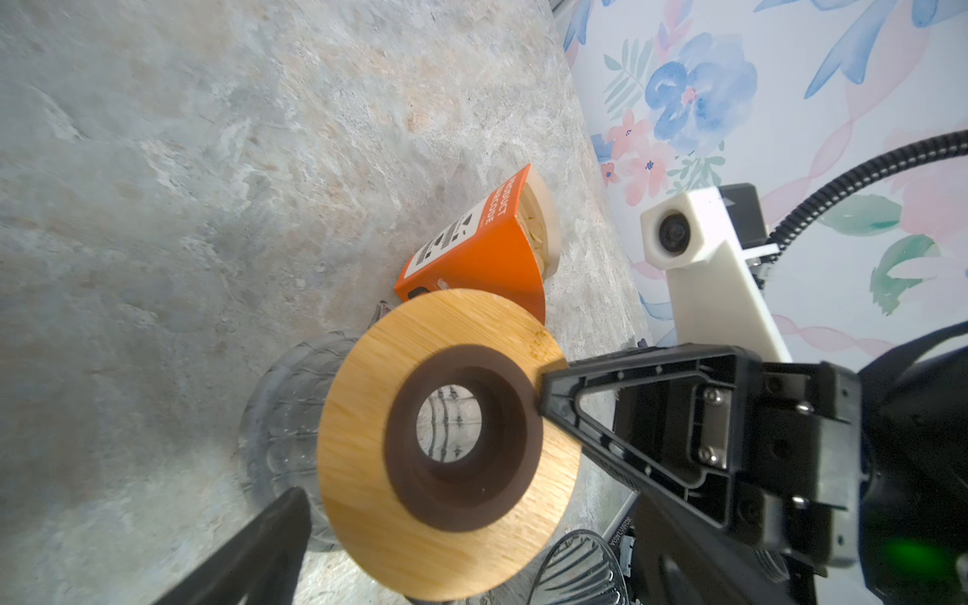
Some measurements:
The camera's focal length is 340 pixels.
If the orange pack at pixel (495, 250) and the ribbed black conduit at pixel (798, 223) were packed into a tray keeping their left-to-right order from the photo, which end would the ribbed black conduit at pixel (798, 223) go in, left or right? Answer: right
To narrow the gap between the ribbed black conduit at pixel (798, 223) and the orange pack at pixel (495, 250) by nudging only the orange pack at pixel (495, 250), which side of the orange pack at pixel (495, 250) do you touch, right or left, in the camera's view? Answer: left
